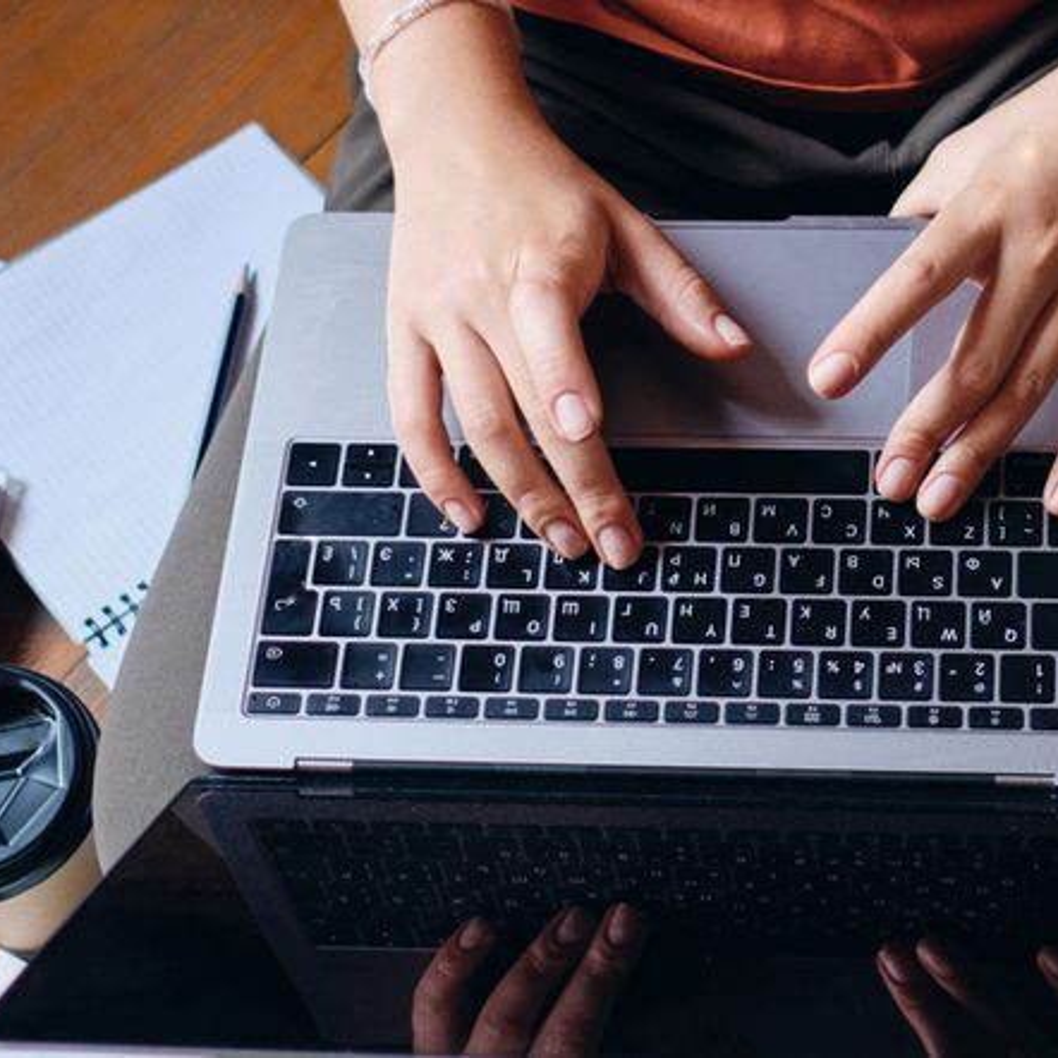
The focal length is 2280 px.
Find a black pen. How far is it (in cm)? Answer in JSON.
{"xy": [230, 360], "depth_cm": 98.3}
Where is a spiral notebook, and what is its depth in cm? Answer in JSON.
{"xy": [101, 374], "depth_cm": 99.5}
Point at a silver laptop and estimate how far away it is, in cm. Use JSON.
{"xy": [716, 570], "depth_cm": 69.7}
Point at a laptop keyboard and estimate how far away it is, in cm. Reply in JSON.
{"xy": [692, 602], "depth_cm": 69.4}
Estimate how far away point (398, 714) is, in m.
0.683
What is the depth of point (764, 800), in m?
0.680
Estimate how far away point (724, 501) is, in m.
0.701
